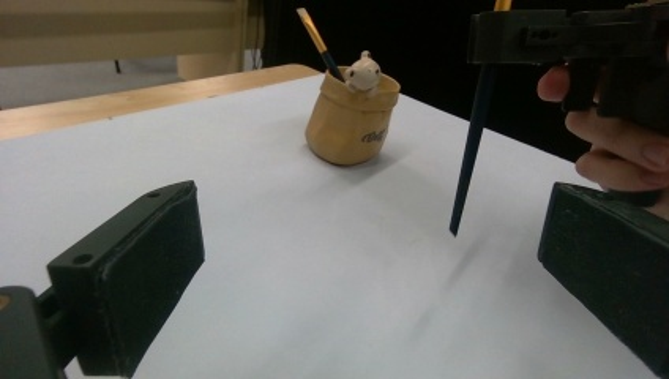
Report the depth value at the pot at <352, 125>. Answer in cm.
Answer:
approximately 31.4 centimetres
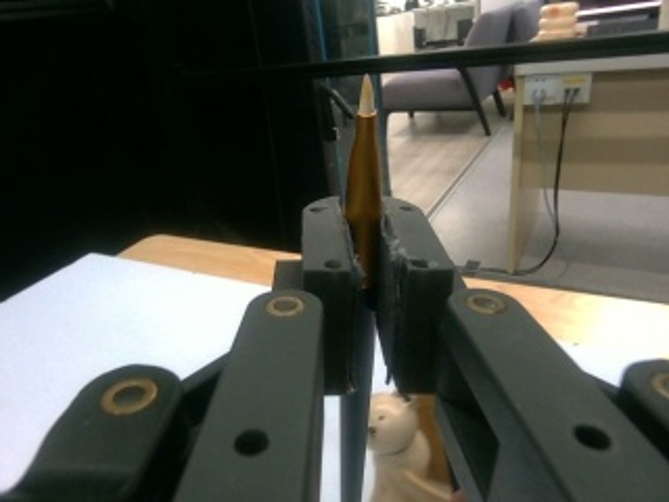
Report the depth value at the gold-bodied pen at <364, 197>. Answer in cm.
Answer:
approximately 10.0 centimetres
